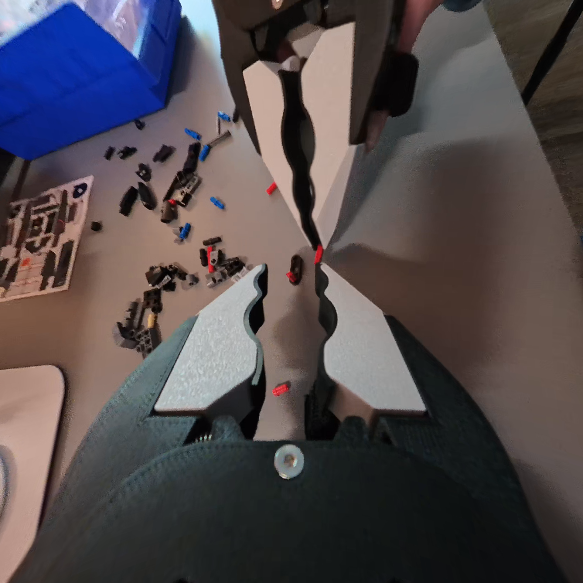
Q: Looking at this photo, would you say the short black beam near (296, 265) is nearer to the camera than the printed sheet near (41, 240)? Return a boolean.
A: true
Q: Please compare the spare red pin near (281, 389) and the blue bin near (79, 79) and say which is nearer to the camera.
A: the spare red pin
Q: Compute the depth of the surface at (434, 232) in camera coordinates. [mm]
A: 162 mm
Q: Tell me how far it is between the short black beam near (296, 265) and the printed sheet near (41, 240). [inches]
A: 13.5 in
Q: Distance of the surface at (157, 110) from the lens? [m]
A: 0.302 m
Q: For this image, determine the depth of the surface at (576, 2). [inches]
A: 20.4 in
